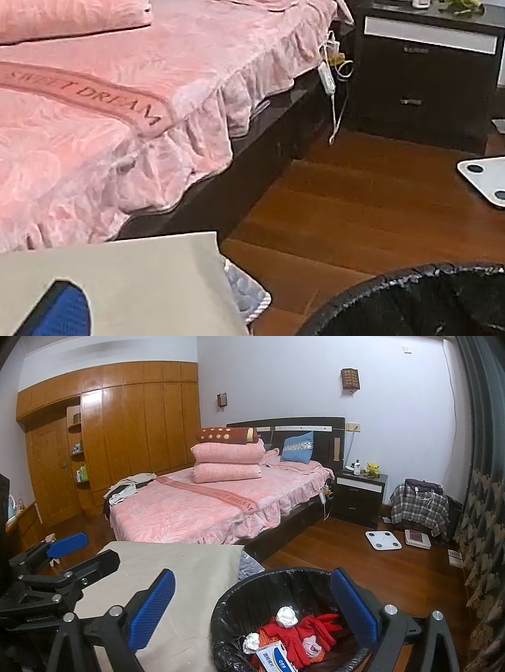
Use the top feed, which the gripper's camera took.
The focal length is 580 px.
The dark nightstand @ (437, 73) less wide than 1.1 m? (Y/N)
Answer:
Y
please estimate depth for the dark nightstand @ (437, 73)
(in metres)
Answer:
1.93
